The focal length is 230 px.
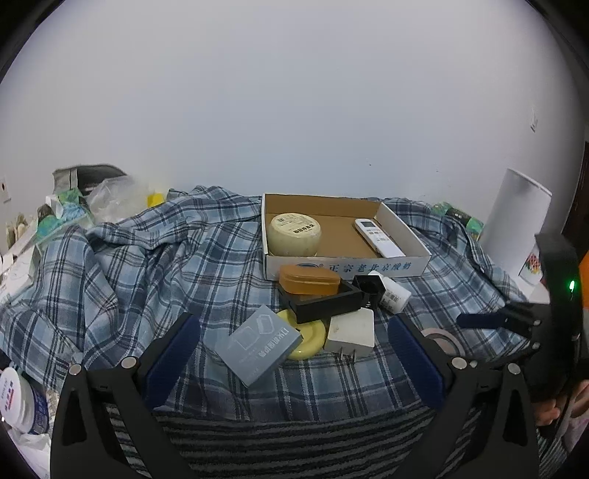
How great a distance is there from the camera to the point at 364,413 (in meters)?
0.15

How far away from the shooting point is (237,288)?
255mm

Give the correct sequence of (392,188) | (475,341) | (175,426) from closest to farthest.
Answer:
(175,426)
(475,341)
(392,188)

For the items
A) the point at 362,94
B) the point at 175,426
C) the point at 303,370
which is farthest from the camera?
the point at 362,94

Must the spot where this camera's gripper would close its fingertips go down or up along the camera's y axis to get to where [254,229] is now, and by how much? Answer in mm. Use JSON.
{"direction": "up", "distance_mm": 66}

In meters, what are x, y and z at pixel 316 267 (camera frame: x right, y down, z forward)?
(0.024, 0.020, 0.249)

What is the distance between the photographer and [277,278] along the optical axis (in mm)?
269

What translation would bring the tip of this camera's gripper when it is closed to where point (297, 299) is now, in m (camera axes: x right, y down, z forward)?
(0.003, 0.013, 0.076)

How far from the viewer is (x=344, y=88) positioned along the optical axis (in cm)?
37.8

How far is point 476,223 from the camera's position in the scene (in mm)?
392

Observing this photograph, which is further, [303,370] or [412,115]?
[412,115]

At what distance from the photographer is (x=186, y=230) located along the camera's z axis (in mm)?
306

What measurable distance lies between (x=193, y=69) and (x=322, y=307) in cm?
45.7

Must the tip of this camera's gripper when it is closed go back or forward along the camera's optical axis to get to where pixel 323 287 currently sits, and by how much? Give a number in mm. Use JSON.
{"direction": "forward", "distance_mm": 91}

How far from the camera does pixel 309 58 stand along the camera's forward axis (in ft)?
1.07

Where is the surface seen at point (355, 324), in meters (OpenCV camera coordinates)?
(0.059, 0.073, 0.206)

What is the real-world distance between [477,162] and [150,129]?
944 mm

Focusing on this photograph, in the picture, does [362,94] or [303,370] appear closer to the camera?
[303,370]

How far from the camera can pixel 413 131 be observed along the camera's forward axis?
45.7 cm

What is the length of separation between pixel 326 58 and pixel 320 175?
268 millimetres

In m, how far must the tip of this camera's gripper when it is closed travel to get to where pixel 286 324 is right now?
0.06

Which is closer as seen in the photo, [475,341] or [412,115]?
[475,341]

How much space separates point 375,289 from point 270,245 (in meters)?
0.14

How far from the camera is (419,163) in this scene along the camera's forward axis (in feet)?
1.69

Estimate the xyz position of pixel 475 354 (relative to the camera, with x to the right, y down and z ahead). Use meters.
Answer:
(0.223, 0.130, 0.189)

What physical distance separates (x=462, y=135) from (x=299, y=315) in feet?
2.30

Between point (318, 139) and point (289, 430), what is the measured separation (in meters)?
0.48
